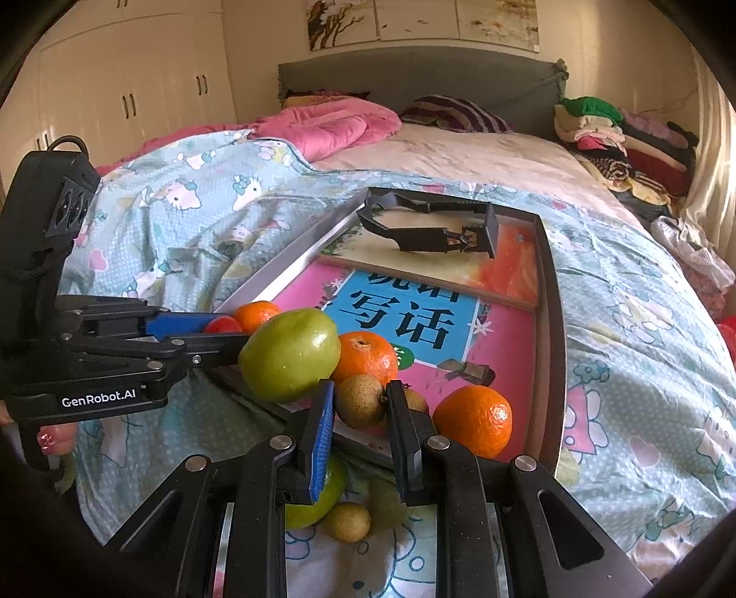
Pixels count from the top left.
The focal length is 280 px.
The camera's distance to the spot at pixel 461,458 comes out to 0.067 m.
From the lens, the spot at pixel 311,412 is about 0.090 m away.
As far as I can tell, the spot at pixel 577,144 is 0.985 m from the camera.
